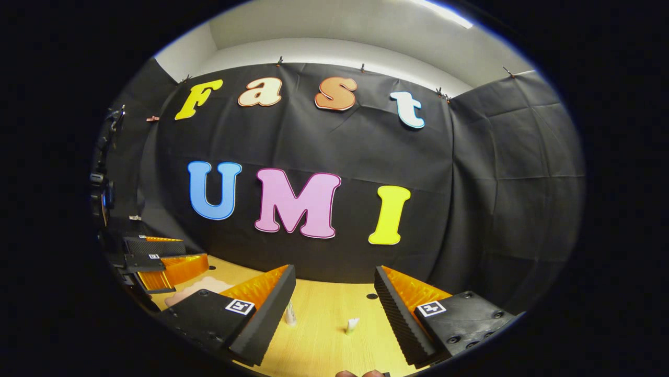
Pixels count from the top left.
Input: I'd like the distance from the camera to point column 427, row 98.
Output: 31.9 inches
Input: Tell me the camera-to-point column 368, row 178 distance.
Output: 28.5 inches
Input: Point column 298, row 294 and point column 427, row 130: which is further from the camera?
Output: Point column 427, row 130
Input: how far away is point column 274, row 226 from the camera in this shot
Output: 27.1 inches
